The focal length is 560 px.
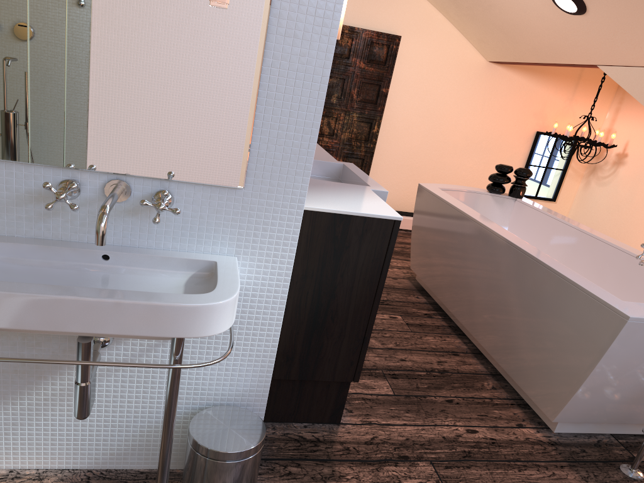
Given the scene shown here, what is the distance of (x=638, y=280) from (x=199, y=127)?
2350 mm

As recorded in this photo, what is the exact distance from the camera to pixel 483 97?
5021 millimetres

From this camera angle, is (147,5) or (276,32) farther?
(276,32)

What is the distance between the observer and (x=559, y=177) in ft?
17.9

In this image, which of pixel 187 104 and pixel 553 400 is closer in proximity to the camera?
pixel 187 104

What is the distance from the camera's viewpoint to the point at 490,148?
5.22 m

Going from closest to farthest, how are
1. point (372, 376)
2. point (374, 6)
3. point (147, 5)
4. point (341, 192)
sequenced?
1. point (147, 5)
2. point (341, 192)
3. point (372, 376)
4. point (374, 6)

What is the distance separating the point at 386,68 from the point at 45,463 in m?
4.03

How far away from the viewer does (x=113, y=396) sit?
1.63 metres

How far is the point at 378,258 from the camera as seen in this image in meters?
1.86

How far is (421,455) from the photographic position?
6.79ft

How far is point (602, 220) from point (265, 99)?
15.4 feet

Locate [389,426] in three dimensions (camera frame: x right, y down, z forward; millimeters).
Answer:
(267, 644, 2204)

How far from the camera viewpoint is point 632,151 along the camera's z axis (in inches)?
193

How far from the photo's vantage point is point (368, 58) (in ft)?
15.3

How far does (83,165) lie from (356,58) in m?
3.74

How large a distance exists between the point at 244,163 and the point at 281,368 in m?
0.86

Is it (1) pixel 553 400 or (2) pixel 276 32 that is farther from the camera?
(1) pixel 553 400

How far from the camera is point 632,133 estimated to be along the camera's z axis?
16.2 feet

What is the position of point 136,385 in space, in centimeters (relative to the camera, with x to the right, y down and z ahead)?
(-54, 36, 163)

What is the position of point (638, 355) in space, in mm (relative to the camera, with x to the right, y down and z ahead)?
(1129, 325, 1988)

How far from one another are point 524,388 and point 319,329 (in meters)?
1.08

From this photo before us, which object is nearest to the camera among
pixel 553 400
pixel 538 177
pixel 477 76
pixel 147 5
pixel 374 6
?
pixel 147 5
